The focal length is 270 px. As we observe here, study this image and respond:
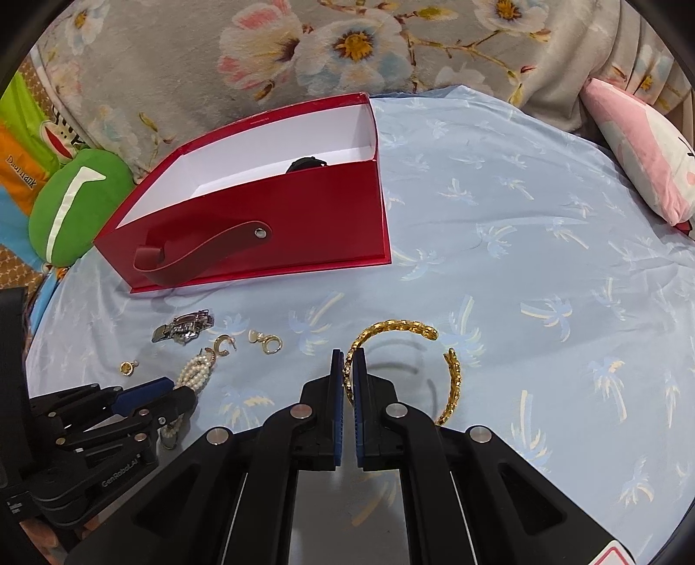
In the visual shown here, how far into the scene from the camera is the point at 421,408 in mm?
147

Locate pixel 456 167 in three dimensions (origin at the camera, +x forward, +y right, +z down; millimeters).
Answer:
(314, 144, -167)

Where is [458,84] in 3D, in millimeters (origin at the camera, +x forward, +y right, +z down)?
(388, 221, -419)

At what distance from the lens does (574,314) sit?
160mm

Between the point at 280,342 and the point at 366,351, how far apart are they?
6.3cm

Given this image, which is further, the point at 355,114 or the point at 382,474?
the point at 355,114

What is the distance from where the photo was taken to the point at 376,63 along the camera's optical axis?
0.366m

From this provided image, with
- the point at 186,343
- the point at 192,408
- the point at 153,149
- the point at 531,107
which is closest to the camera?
the point at 192,408

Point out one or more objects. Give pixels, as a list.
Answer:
- green cushion (73,209)
- gold braided bangle (410,327)
- pink pillow (639,144)
- floral blanket (348,48)

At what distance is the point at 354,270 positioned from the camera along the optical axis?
8.83 inches

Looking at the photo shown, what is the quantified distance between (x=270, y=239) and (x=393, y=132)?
304mm

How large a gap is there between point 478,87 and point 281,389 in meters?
0.611

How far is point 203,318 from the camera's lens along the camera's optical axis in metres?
0.207

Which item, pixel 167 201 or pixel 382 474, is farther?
pixel 167 201

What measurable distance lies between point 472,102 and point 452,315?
0.443 m

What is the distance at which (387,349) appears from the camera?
0.577ft

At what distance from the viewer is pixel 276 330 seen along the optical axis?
7.85 inches

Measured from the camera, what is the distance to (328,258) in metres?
0.228
